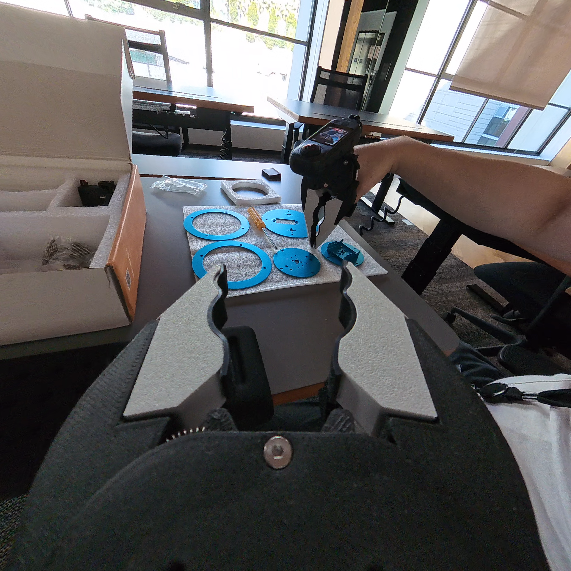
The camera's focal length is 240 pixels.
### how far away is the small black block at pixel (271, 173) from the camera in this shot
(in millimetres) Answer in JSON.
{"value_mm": 698}

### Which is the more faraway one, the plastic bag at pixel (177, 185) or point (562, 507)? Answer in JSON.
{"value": "plastic bag at pixel (177, 185)"}

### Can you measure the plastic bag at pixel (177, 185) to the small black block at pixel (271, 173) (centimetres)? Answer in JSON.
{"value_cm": 27.7}

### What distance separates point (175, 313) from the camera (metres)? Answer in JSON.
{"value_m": 0.094}

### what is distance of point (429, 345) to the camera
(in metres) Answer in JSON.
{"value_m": 0.079}

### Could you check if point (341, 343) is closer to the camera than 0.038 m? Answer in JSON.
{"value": false}

